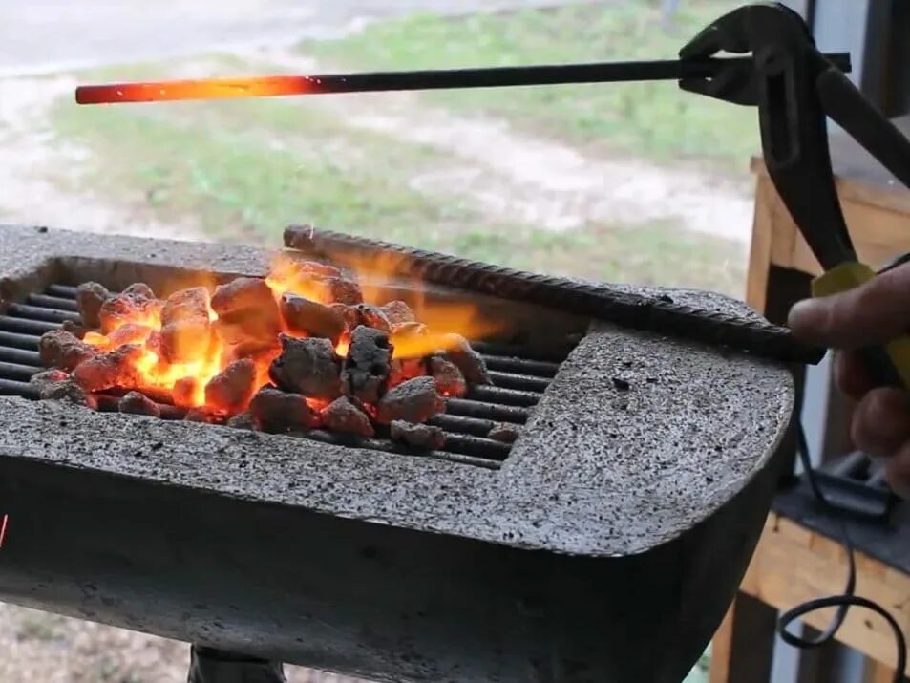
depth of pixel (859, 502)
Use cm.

119.8 centimeters

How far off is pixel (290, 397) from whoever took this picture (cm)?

97.3 centimeters

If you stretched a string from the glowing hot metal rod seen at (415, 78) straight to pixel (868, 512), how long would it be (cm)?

43.4 centimeters

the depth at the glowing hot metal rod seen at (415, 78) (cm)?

95.2 centimeters

